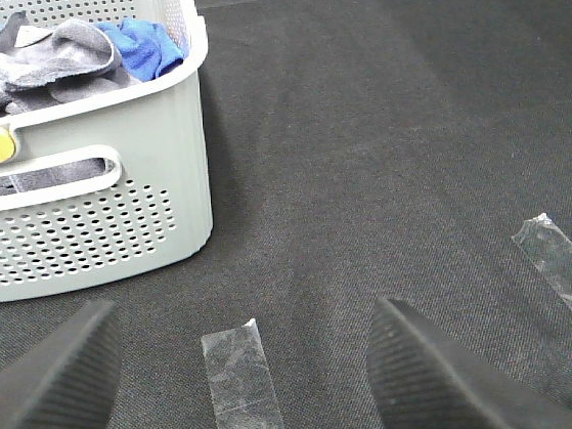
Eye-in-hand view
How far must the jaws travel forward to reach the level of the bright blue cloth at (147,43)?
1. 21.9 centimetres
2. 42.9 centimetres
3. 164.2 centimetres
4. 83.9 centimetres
2.
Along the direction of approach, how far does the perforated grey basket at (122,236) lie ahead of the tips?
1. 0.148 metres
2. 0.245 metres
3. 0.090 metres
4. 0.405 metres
2.
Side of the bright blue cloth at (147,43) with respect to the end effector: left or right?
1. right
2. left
2.
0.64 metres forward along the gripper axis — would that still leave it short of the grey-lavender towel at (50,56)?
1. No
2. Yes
1.
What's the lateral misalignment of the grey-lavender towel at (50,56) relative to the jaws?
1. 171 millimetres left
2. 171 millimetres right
1.
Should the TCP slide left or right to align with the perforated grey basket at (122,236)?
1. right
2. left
2.
